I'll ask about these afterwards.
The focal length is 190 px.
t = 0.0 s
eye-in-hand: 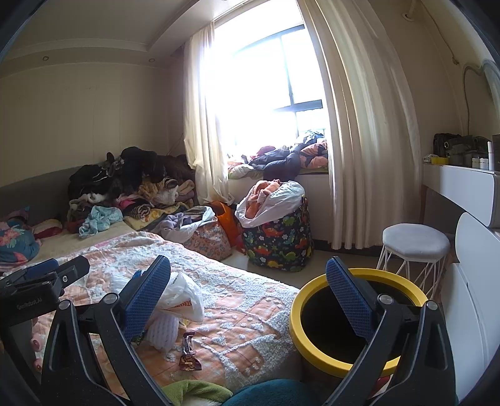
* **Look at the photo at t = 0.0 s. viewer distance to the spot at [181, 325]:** 270 mm
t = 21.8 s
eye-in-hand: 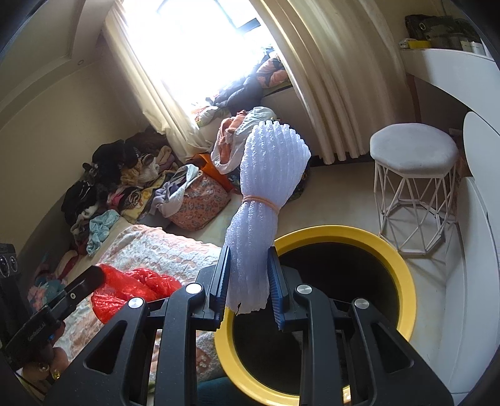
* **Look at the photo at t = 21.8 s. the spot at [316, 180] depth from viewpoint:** 1277 mm
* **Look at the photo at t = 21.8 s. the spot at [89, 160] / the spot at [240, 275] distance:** 2674 mm
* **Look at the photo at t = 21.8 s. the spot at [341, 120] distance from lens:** 933 mm
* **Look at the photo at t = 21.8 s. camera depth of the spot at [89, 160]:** 1752 mm
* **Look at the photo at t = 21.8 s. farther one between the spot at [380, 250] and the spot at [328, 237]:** The spot at [328, 237]
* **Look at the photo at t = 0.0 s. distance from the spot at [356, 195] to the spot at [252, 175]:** 985 mm
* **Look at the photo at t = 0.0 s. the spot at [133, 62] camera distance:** 1870 mm
